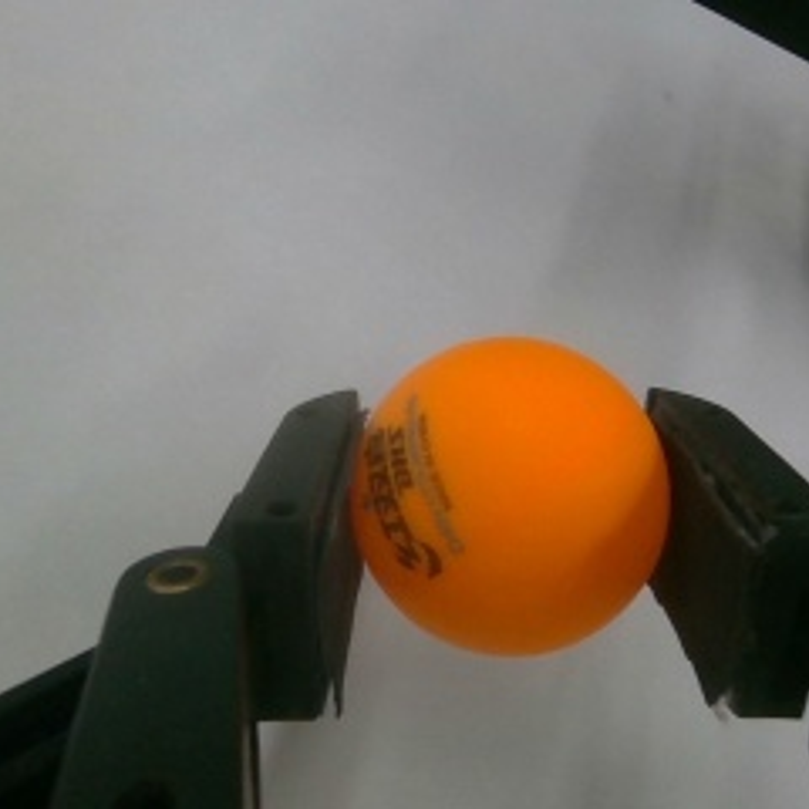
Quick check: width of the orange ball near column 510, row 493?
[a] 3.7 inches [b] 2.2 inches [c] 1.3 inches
[c]
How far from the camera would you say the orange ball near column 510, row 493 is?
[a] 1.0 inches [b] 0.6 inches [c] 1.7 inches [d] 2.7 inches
[d]
